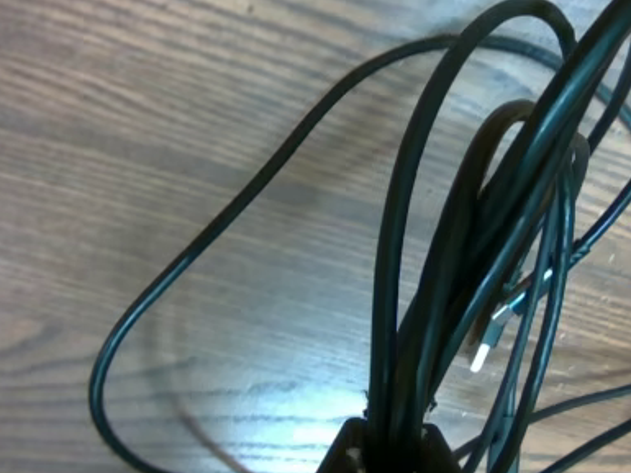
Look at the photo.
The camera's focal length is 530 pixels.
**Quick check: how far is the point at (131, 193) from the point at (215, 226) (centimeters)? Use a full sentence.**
The distance of the point at (131, 193) from the point at (215, 226) is about 3.7 cm.

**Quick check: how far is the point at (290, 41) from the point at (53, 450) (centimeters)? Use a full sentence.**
The distance of the point at (290, 41) from the point at (53, 450) is about 22.5 cm.

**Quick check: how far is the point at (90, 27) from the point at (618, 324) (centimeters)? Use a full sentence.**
The distance of the point at (90, 27) from the point at (618, 324) is about 25.8 cm.

